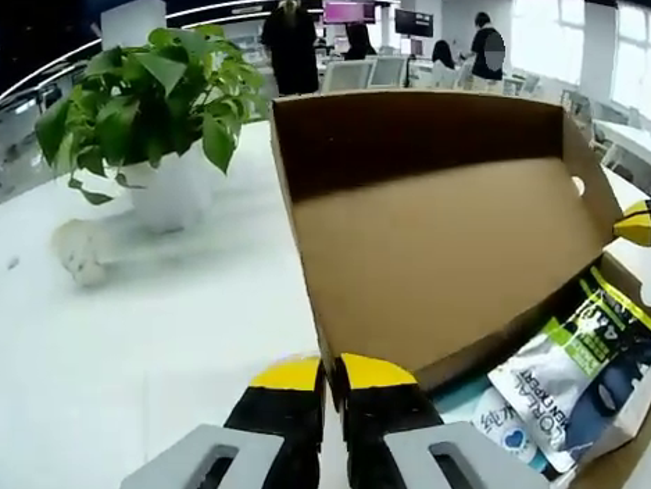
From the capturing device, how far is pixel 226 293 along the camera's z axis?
0.319m

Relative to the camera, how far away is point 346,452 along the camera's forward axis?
0.182 meters

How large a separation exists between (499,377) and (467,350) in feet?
0.185

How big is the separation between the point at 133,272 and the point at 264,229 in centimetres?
20.3

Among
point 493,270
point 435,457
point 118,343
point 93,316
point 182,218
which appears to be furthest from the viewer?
point 182,218

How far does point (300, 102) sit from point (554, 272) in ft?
0.773

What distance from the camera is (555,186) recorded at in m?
0.228

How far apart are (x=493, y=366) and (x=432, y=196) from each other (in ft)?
0.459

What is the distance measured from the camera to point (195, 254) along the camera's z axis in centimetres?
37.5

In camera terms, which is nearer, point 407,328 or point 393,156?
point 407,328

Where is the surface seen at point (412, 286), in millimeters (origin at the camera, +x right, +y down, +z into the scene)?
(53, 26, 173)

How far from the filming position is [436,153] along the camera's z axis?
0.211 meters

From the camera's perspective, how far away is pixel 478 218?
20.1cm

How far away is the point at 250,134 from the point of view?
79.3 centimetres

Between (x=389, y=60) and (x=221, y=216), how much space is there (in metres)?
2.397

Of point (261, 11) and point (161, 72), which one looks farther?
point (261, 11)

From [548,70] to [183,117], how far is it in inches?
226.65

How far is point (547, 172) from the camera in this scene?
233 mm

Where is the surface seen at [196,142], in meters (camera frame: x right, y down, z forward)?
(-0.178, -0.137, 0.357)

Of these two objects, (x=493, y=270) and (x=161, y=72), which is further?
(x=161, y=72)

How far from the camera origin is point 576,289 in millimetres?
192

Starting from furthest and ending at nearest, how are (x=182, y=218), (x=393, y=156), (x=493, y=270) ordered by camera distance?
(x=182, y=218) → (x=393, y=156) → (x=493, y=270)

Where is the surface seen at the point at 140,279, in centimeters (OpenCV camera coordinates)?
(-24.7, 5.1, 33.6)
